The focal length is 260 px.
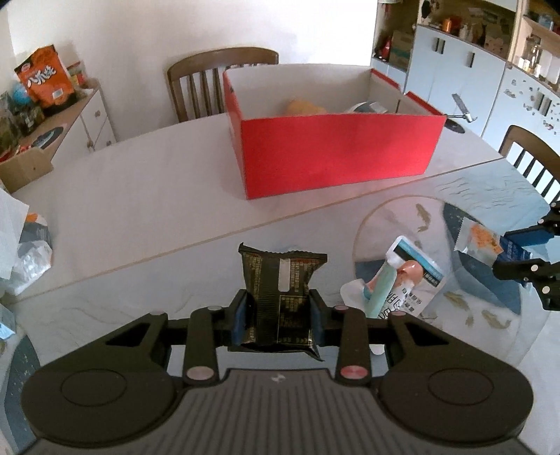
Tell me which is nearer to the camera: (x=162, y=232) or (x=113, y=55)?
(x=162, y=232)

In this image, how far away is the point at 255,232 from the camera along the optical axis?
27.3 centimetres

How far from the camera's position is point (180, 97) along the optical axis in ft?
2.804

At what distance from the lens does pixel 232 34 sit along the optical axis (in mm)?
780

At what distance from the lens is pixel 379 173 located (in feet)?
1.045

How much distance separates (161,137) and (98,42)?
0.695 meters

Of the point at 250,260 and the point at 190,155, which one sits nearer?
the point at 250,260

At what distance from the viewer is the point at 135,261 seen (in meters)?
0.249

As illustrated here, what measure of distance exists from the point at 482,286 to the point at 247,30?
3.498 feet

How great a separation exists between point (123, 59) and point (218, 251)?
0.931 meters

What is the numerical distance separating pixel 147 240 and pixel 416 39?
8.727ft

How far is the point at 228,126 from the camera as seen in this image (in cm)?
42.0

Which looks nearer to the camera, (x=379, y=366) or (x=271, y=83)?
(x=379, y=366)

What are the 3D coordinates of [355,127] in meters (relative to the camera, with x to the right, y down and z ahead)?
(0.084, -0.109, 0.252)

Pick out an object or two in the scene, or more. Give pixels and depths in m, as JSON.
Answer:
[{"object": "dark wrapper", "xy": [282, 294], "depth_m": 0.124}, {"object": "red box", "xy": [333, 154], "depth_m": 0.275}]

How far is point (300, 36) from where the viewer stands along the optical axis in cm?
87.2

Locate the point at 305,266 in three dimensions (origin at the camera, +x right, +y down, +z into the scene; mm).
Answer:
(14, 17, 125)

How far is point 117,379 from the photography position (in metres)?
0.050
